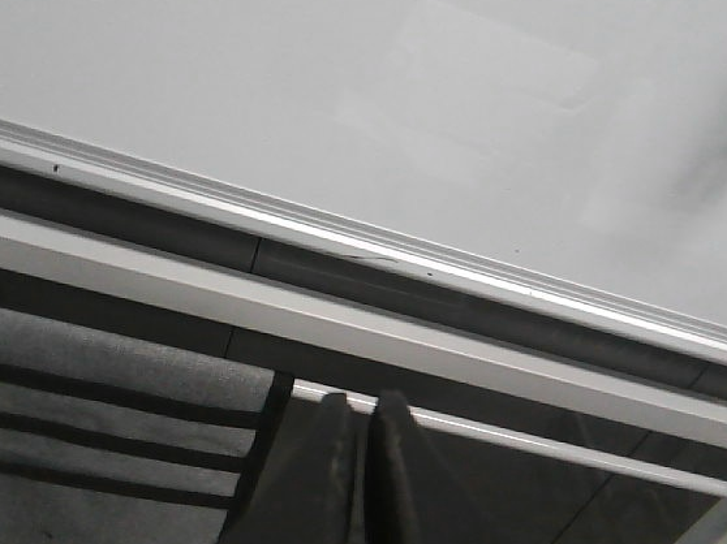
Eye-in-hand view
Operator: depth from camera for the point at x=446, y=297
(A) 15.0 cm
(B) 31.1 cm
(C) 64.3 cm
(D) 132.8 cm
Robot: (B) 31.1 cm
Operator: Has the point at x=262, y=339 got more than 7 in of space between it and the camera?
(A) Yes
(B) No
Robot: (A) Yes
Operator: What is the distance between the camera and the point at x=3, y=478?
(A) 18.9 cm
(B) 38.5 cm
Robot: (B) 38.5 cm
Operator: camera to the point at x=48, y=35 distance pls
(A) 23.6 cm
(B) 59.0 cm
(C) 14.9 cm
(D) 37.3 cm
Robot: (A) 23.6 cm
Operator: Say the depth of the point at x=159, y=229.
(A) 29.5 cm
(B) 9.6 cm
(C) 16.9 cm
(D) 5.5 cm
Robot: (A) 29.5 cm
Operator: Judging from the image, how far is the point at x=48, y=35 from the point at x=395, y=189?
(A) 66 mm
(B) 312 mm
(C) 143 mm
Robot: (C) 143 mm
